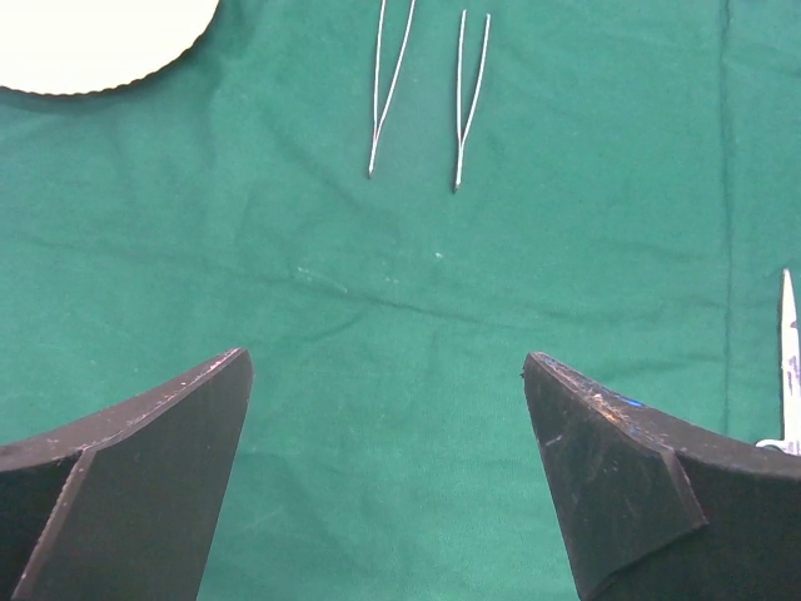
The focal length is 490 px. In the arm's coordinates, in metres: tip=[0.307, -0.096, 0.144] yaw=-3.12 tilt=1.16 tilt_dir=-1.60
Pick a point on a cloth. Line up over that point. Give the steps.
Cloth: at (193, 212)
Where the gripper would land: (360, 400)
Offset right in the picture ≈ -0.099 m
Offset up in the picture ≈ 0.104 m
Picture right, in the arm's axes = (cos(yaw), sin(yaw)) = (cos(-3.12), sin(-3.12)) = (-1.000, -0.022)
Picture up, in the arm's axes = (-sin(yaw), cos(yaw)) = (0.022, -1.000)
Move = offset right × picture right + offset up × picture up = -0.099 × (-1.000, -0.022) + 0.104 × (0.022, -1.000) = (0.101, -0.102) m
Goal = tip + move = (0.307, -0.096) + (0.101, -0.102) = (0.408, -0.198) m
Length of the move = √(0.101² + (-0.102)²) = 0.144 m
Lined up before the move (within 0.02 m)? 0.144 ≥ 0.02, so no
